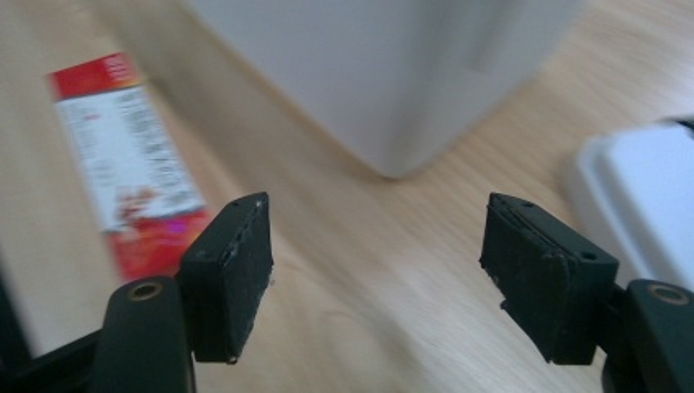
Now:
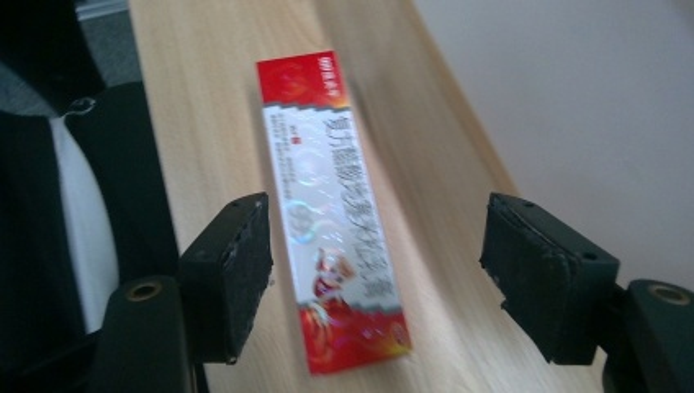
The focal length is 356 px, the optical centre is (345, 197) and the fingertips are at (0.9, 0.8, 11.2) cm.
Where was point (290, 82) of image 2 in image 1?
[81, 80]
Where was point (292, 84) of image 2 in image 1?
[82, 80]
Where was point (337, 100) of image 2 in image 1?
[125, 82]
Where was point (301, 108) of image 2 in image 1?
[93, 96]
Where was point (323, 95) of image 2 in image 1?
[111, 82]
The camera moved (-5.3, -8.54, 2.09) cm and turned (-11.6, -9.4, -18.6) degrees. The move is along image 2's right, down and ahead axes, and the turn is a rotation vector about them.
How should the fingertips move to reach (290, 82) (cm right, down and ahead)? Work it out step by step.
Match in image 1: (81, 80)
Lens distortion: small
Corrected for the turn = (81, 80) rotated by (11.6, 9.4, 18.6) degrees = (200, -63)
Disparity in y = -63 − 82 = -145 px
Pixels from centre = -63 − 197 = -260 px
Depth = (focal length × move down − pixels from centre × move ahead) ÷ disparity = (356 × (-8.54) − (-260) × 2.09) ÷ (-145) = (-3040.24 − (-543.4)) ÷ (-145) = -2496.84 ÷ (-145) = 17.2 cm
Right of the camera = (x − centre x) × depth ÷ focal length = (290 − 345) × 17.2 ÷ 356 = -2.7 cm
Down from the camera = (y − centre y) × depth ÷ focal length = (82 − 197) × 17.2 ÷ 356 = -5.6 cm
From the fingertips = (right, down, depth) − fingertips = (-2.7, -5.6, 17.2) − (0.9, 0.8, 11.2) = (-3.6, -6.4, 6.0) cm
Is that point where the fingertips would close? no
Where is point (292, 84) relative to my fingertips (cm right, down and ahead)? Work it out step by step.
Match in image 1: (82, 80)
Lens distortion: small
Corrected for the turn = (82, 80) rotated by (11.6, 9.4, 18.6) degrees = (201, -63)
Disparity in y = -63 − 84 = -147 px
Pixels from centre = -63 − 197 = -260 px
Depth = (focal length × move down − pixels from centre × move ahead) ÷ disparity = (356 × (-8.54) − (-260) × 2.09) ÷ (-147) = (-3040.24 − (-543.4)) ÷ (-147) = -2496.84 ÷ (-147) = 17.0 cm
Right of the camera = (x − centre x) × depth ÷ focal length = (292 − 345) × 17.0 ÷ 356 = -2.5 cm
Down from the camera = (y − centre y) × depth ÷ focal length = (84 − 197) × 17.0 ÷ 356 = -5.4 cm
From the fingertips = (right, down, depth) − fingertips = (-2.5, -5.4, 17.0) − (0.9, 0.8, 11.2) = (-3.4, -6.2, 5.8) cm
Is that point where the fingertips would close? no
